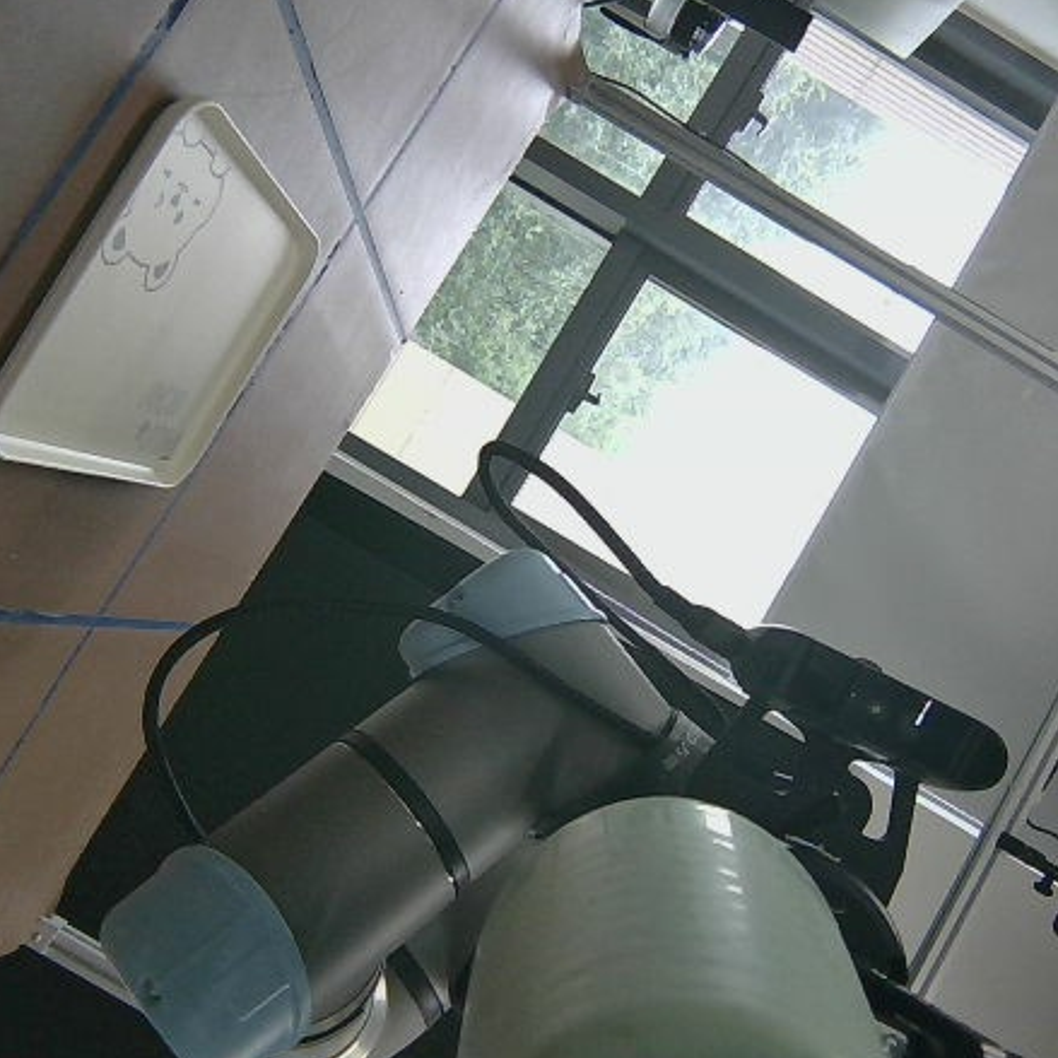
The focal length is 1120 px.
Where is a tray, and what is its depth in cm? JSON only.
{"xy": [150, 333], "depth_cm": 70.1}
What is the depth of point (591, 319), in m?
2.88
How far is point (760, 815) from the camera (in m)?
0.38
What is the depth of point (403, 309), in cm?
126.4
